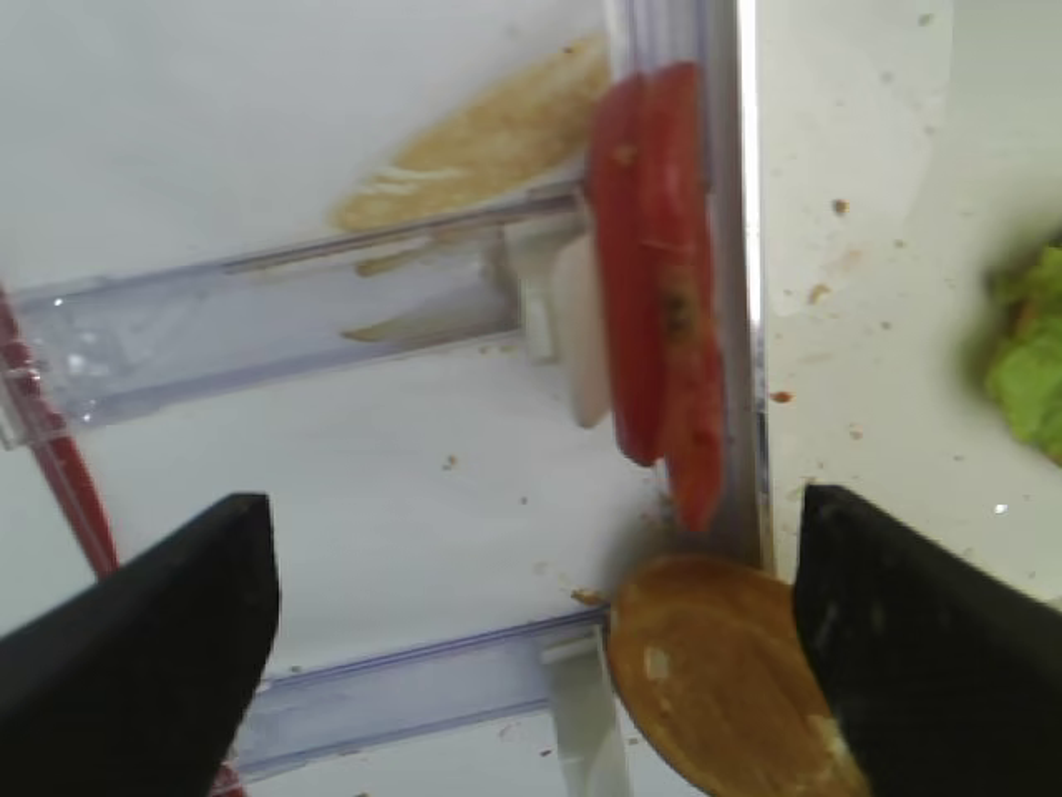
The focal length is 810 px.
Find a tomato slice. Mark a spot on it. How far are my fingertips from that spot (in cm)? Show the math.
Where the fingertips would meet: pixel (540, 546), depth ~ 12.1 cm
Tomato slice: pixel (628, 281), depth ~ 15.7 cm
Ahead = object depth - fingertip depth = 15.7 - 12.1 = 3.6 cm
Right of the fingertips ~ 1.7 cm
Down from the fingertips ~ -4.3 cm
Straight-line distance = sqrt(ahead**2 + right**2 + down**2) = sqrt(3.6**2 + 1.7**2 + (-4.3)**2) = 5.9 cm
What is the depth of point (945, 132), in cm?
20.1
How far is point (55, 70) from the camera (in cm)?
18.1
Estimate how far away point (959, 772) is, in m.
0.08
